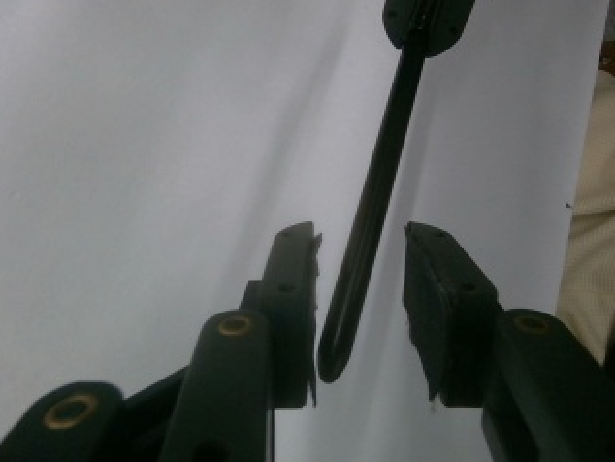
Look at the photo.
- camera distance: the rod at <371, 206> less than the spot at <288, 24>?
- Yep
- What's the z-distance of the spot at <410, 379> from the camera?
- 15.7 cm
- How distant is the spot at <410, 379> from the rod at <371, 206>?
- 9.3 cm
- How much more distant than the spot at <342, 288> is the spot at <365, 146>?
- 9.5 cm
- Work out how far the spot at <507, 185> is from the camera's viewpoint.
- 18.0 cm
